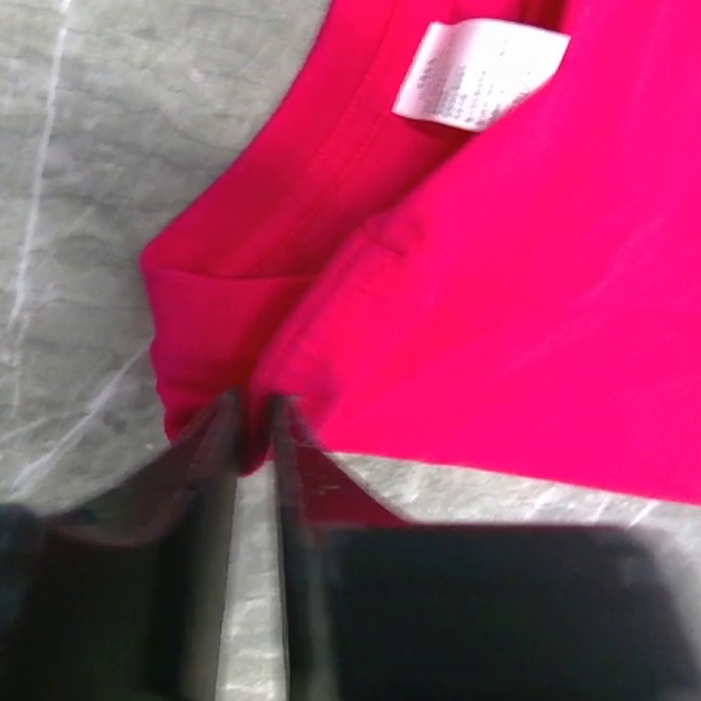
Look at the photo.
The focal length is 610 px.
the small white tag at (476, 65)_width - 3 centimetres
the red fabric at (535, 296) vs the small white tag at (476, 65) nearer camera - the small white tag
